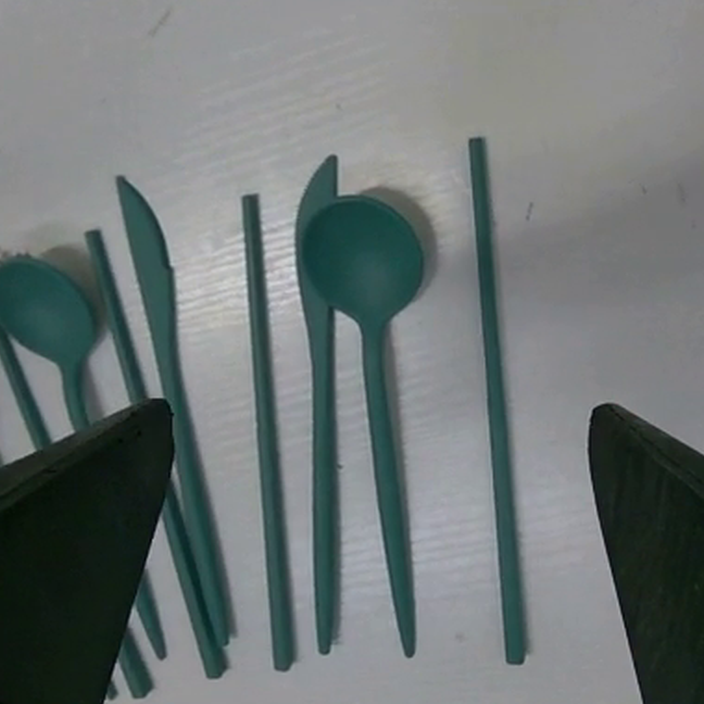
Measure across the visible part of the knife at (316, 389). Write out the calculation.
Real span: about 18.2 cm
Endpoints: (315, 173), (318, 647)
Span in the image = sqrt((318 - 315)^2 + (647 - 173)^2) = 474 px
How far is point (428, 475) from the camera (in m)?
0.264
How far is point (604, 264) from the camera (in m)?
0.234
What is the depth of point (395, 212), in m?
0.231
